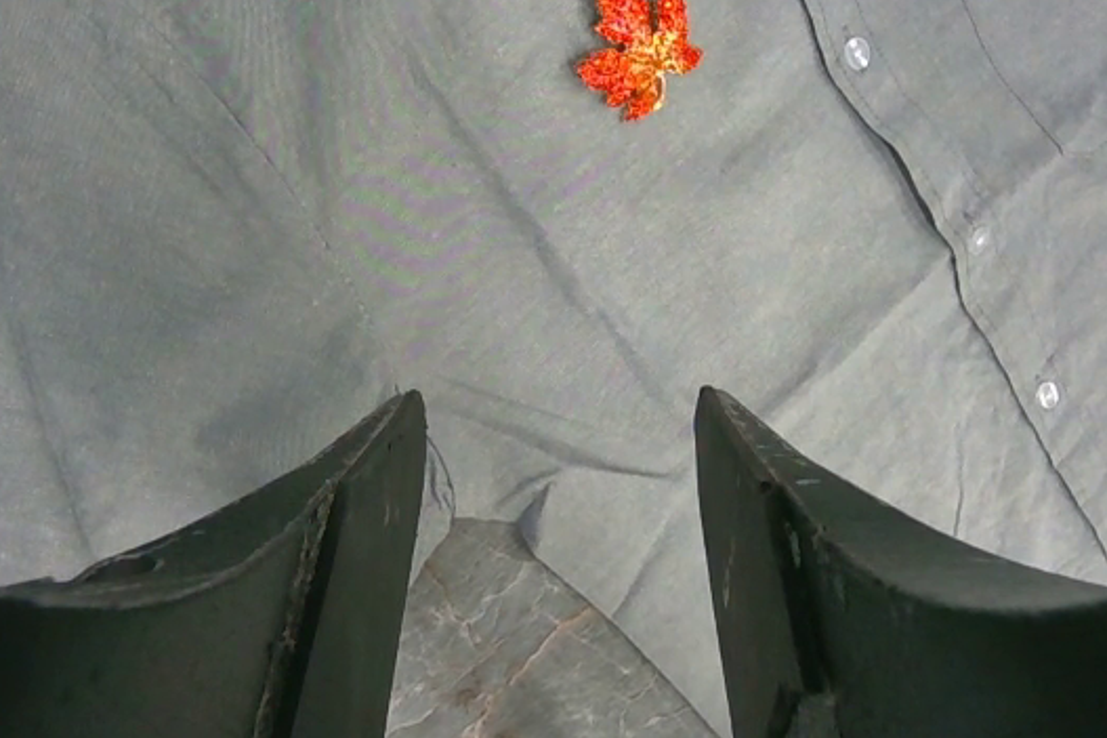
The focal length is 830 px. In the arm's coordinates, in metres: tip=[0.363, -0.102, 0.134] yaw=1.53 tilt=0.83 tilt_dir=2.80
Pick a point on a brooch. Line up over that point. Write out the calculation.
Brooch: at (629, 72)
Spot straight below the gripper: (448, 334)
Offset right in the picture ≈ 0.061 m
Offset up in the picture ≈ 0.084 m
Picture right, in the arm's axes = (cos(yaw), sin(yaw)) = (cos(1.53), sin(1.53)) = (0.041, 0.999)
Picture up, in the arm's axes = (-sin(yaw), cos(yaw)) = (-0.999, 0.041)
Move = offset right * picture right + offset up * picture up = 0.061 * (0.041, 0.999) + 0.084 * (-0.999, 0.041) = (-0.081, 0.064) m
Goal = tip + move = (0.363, -0.102) + (-0.081, 0.064) = (0.282, -0.038) m
Length of the move = sqrt((-0.081)^2 + 0.064^2) = 0.103 m
Lined up to begin with (within 0.02 m)? 0.103 >= 0.02, so no
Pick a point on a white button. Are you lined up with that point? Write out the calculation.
White button: at (858, 51)
Spot straight below the gripper: (448, 334)
Offset right in the picture ≈ 0.154 m
Offset up in the picture ≈ 0.097 m
Picture right, in the arm's axes = (cos(yaw), sin(yaw)) = (cos(1.53), sin(1.53)) = (0.041, 0.999)
Picture up, in the arm's axes = (-sin(yaw), cos(yaw)) = (-0.999, 0.041)
Move = offset right * picture right + offset up * picture up = 0.154 * (0.041, 0.999) + 0.097 * (-0.999, 0.041) = (-0.091, 0.158) m
Goal = tip + move = (0.363, -0.102) + (-0.091, 0.158) = (0.272, 0.056) m
Length of the move = sqrt((-0.091)^2 + 0.158^2) = 0.182 m
Lined up (within 0.02 m)? 0.182 >= 0.02, so no
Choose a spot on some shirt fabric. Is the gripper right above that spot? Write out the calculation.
Shirt fabric: at (255, 156)
Spot straight below the gripper: (448, 334)
Offset right in the picture ≈ -0.055 m
Offset up in the picture ≈ 0.055 m
Picture right, in the arm's axes = (cos(yaw), sin(yaw)) = (cos(1.53), sin(1.53)) = (0.041, 0.999)
Picture up, in the arm's axes = (-sin(yaw), cos(yaw)) = (-0.999, 0.041)
Move = offset right * picture right + offset up * picture up = -0.055 * (0.041, 0.999) + 0.055 * (-0.999, 0.041) = (-0.057, -0.053) m
Goal = tip + move = (0.363, -0.102) + (-0.057, -0.053) = (0.306, -0.155) m
Length of the move = sqrt((-0.057)^2 + (-0.053)^2) = 0.078 m
Lined up (within 0.02 m)? 0.078 >= 0.02, so no
